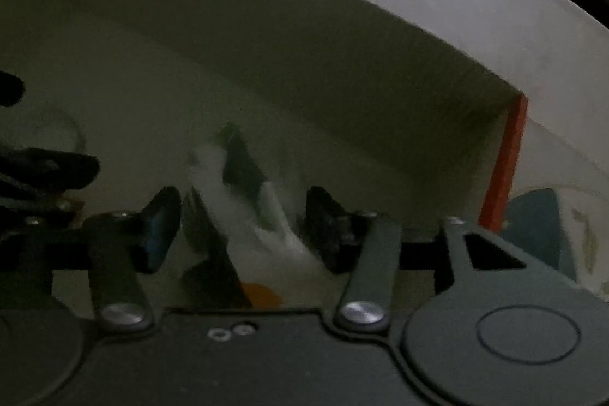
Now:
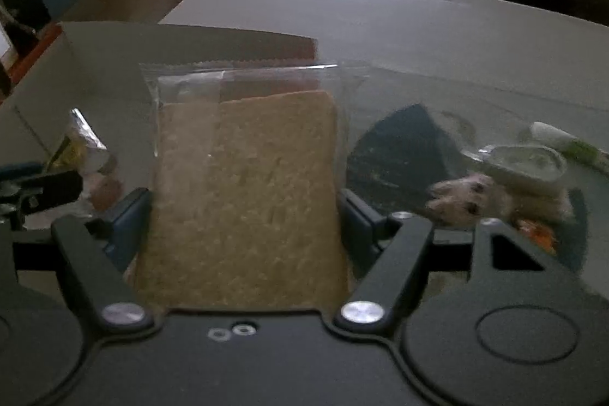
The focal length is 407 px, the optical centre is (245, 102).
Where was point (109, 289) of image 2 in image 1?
on the gripper
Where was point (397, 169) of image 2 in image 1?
hidden
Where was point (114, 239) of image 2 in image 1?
on the gripper
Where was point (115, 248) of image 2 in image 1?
on the gripper
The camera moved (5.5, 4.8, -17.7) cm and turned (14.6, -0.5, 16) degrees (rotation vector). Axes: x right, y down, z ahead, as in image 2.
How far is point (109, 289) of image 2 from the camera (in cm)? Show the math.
Match in image 1: it moves with the camera, so can't triangulate
Estimated depth ≈ 6.1 cm
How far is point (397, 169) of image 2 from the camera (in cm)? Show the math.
Match in image 1: hidden, so can't triangulate
Estimated depth ≈ 33.7 cm
